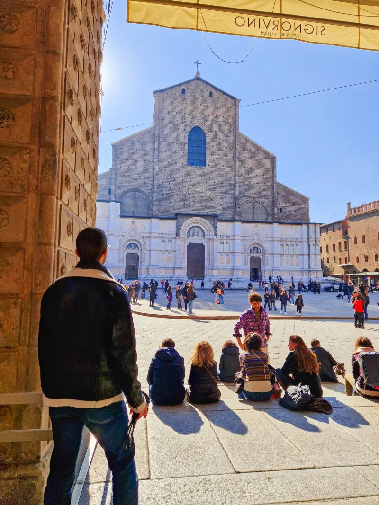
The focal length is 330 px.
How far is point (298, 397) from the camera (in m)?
3.38
